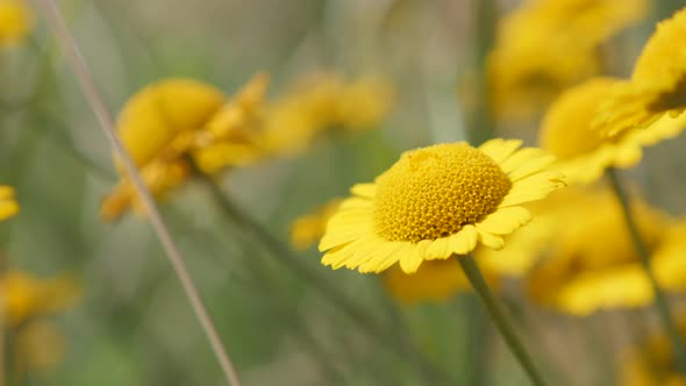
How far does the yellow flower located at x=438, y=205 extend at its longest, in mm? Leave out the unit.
29

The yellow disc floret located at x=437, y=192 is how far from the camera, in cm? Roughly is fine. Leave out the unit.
16

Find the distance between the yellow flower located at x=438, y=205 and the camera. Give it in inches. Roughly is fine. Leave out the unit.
6

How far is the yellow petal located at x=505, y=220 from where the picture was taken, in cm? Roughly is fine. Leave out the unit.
15

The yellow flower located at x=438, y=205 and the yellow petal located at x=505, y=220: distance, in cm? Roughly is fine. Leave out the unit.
1

